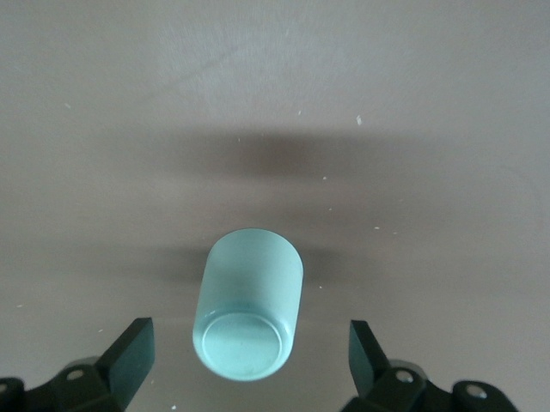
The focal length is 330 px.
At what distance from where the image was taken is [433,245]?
24.9cm

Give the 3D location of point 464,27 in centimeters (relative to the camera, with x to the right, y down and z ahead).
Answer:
(11.6, -11.1, 20.4)

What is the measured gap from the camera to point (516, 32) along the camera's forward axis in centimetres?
20.4

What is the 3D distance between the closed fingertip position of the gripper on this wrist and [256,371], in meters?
0.036

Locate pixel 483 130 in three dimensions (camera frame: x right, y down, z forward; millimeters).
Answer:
(139, -52, 223)

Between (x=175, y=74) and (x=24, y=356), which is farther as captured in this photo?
(x=24, y=356)

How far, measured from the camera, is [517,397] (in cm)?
29.1

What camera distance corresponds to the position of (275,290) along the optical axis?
18.7 centimetres

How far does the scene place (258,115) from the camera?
0.730 feet

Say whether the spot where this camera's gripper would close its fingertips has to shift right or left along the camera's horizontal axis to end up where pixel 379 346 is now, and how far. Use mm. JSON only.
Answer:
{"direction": "right", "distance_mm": 49}

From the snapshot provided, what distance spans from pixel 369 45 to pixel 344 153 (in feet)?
0.228

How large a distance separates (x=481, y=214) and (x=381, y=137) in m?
0.095

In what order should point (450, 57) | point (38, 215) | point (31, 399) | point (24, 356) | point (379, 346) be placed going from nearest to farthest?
point (31, 399), point (379, 346), point (450, 57), point (38, 215), point (24, 356)

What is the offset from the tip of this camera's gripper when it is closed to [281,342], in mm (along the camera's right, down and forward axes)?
(13, 12, 11)

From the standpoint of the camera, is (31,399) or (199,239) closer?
(31,399)

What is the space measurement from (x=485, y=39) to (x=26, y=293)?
0.383 metres

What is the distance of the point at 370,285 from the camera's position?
0.260 m

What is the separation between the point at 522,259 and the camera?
0.823ft

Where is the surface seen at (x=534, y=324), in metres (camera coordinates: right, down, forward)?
(0.209, 0.095, 0.268)

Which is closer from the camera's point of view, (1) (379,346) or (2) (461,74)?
(1) (379,346)

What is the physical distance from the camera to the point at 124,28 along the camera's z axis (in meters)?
0.208

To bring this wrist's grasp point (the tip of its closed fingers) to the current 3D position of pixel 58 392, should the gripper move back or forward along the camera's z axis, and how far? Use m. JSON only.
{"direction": "back", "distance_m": 0.065}

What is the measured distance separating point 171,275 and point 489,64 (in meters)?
0.267

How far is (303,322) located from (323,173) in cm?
12.4

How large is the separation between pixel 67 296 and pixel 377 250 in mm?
251

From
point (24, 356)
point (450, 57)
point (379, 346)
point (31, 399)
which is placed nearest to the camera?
point (31, 399)

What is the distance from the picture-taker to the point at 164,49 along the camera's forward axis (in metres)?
0.211
